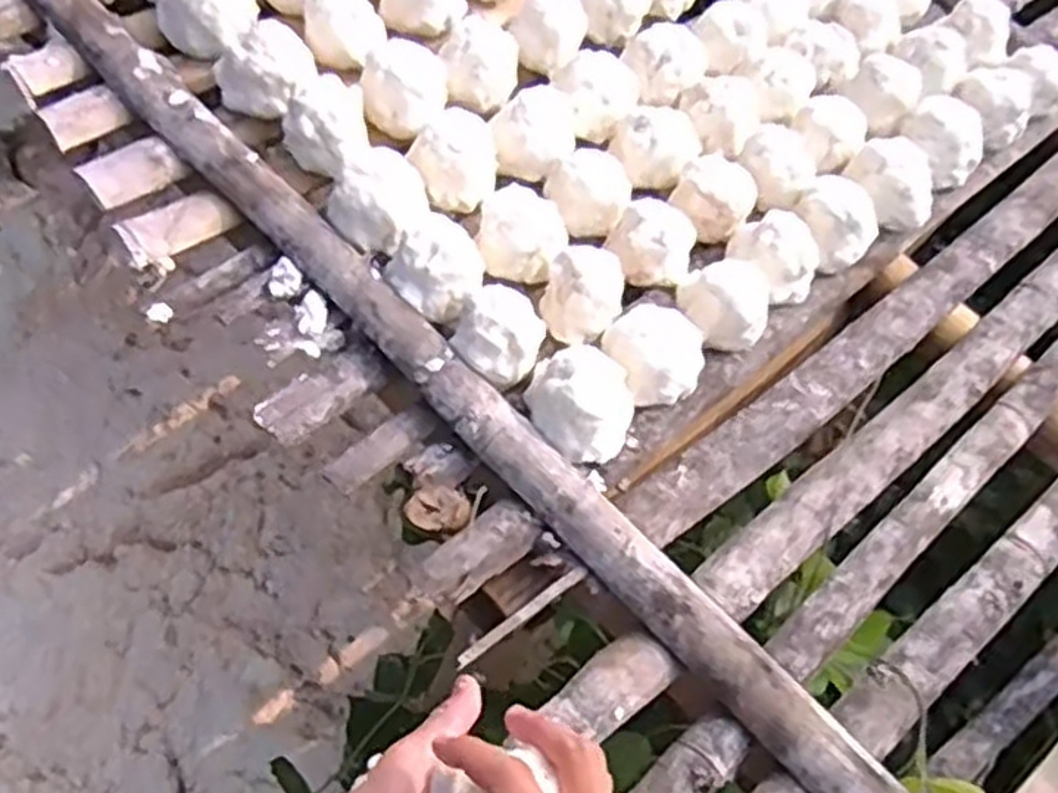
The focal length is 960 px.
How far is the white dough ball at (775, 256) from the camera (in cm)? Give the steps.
Opposite edges: (736, 229), (804, 300)
Actual size ≈ 8.3 cm
Size in the image = √((804 − 736)² + (300 − 229)²) = 98 px
Distance from the camera = focal length × actual size ÷ size in the image = 960 × 8.3 ÷ 98 = 81.3 cm
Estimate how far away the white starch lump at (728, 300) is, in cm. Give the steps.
Opposite edges: (726, 258), (726, 352)
Actual size ≈ 7.5 cm
Size in the image = 352 − 258 = 94 px
Distance from the camera = focal length × actual size ÷ size in the image = 960 × 7.5 ÷ 94 = 76.6 cm
